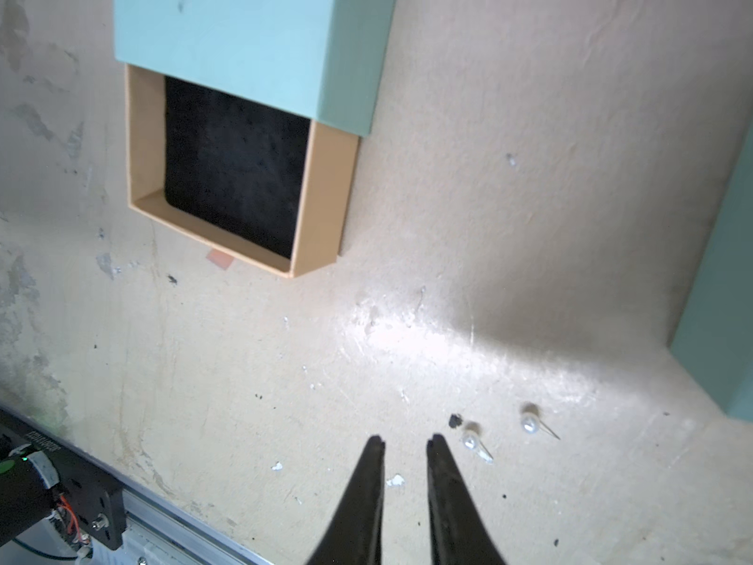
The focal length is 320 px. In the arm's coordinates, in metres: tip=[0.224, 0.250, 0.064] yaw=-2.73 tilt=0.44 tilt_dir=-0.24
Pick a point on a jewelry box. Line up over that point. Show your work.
Jewelry box: at (252, 44)
Spot straight below the gripper: (446, 377)
Offset right in the picture ≈ -0.056 m
Offset up in the picture ≈ 0.116 m
Picture right, in the arm's axes = (cos(yaw), sin(yaw)) = (cos(-2.73), sin(-2.73)) = (-0.916, -0.400)
Picture up, in the arm's axes = (-sin(yaw), cos(yaw)) = (0.400, -0.916)
Move = offset right × picture right + offset up × picture up = -0.056 × (-0.916, -0.400) + 0.116 × (0.400, -0.916) = (0.098, -0.084) m
New position = tip + move = (0.224, 0.250) + (0.098, -0.084) = (0.322, 0.166) m
Distance to move = √(0.098² + (-0.084)²) = 0.129 m
Lined up already (within 0.02 m)? 0.129 ≥ 0.02, so no
